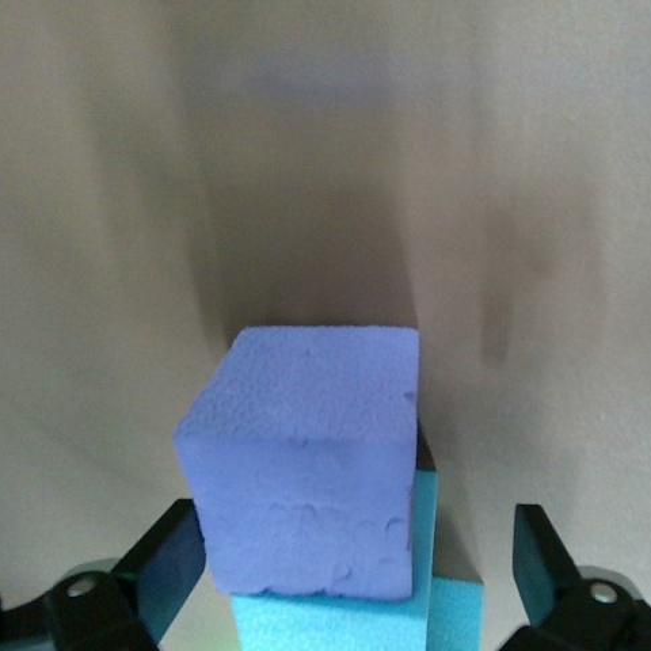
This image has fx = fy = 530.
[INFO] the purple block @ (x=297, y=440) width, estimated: 0.058 m
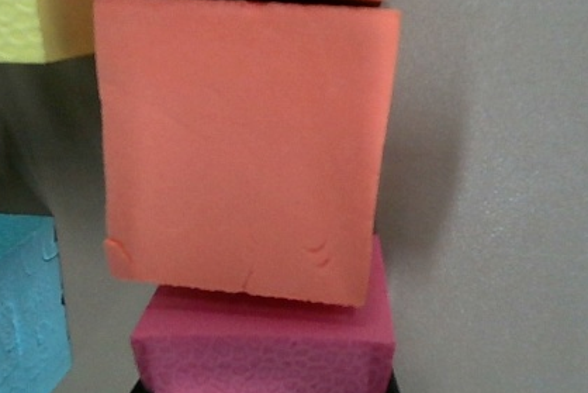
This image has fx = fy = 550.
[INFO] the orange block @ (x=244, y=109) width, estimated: 0.055 m
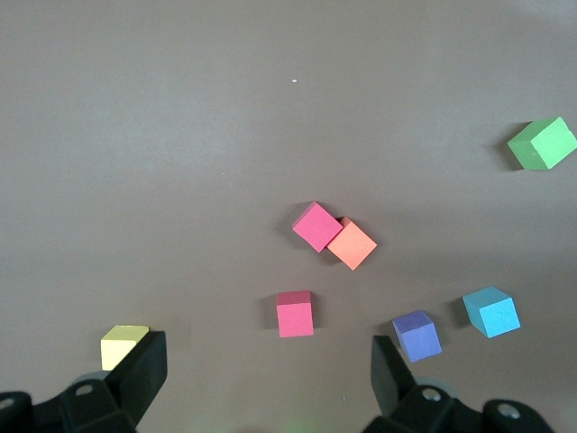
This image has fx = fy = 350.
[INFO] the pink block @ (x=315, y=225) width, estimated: 0.063 m
